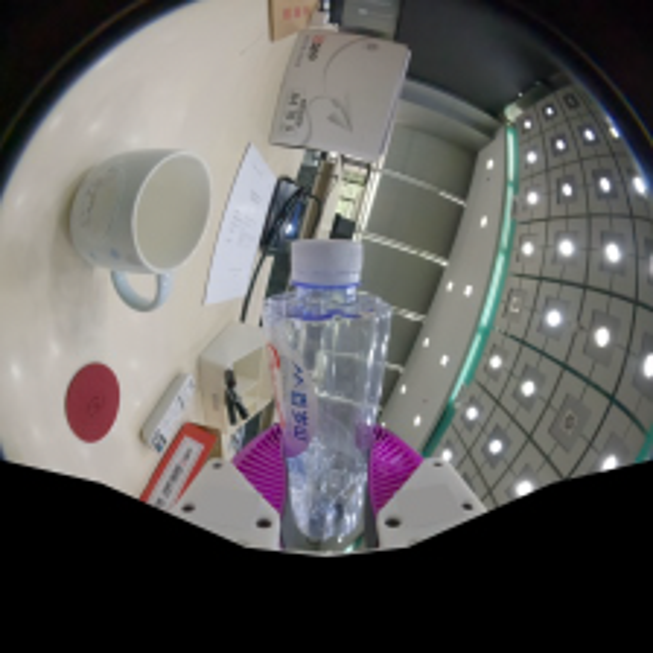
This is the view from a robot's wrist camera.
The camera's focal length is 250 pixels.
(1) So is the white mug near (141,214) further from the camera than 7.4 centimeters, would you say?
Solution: Yes
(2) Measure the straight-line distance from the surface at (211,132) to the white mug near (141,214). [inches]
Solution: 7.7 inches
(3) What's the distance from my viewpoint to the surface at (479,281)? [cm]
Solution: 341.5 centimeters
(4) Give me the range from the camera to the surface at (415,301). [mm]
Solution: 5346 millimeters
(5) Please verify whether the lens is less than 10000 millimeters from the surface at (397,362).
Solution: Yes
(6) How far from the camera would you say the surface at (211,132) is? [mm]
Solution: 227 millimeters
